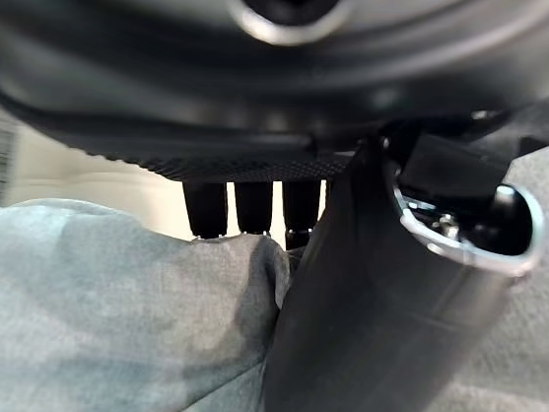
Prompt: Need depth of the point at <434, 175> from the camera. [inches]
Response: about 2.4 inches

Prompt: Need depth of the point at <359, 22> from the camera. [inches]
Response: about 1.8 inches

Prompt: Need depth of the point at <420, 76> from the camera. [inches]
Response: about 2.0 inches

